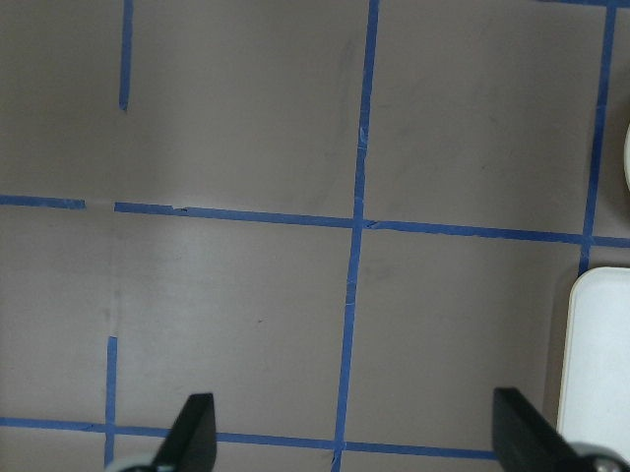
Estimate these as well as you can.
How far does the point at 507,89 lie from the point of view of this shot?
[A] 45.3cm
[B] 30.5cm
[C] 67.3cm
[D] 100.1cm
A
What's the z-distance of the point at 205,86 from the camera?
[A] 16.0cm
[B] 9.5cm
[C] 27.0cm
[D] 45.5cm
D
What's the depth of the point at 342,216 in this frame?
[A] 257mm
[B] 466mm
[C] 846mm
B
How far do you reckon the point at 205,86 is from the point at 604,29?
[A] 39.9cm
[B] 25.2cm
A
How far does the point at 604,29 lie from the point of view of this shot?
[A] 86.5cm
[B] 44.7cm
B
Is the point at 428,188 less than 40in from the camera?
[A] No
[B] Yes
B
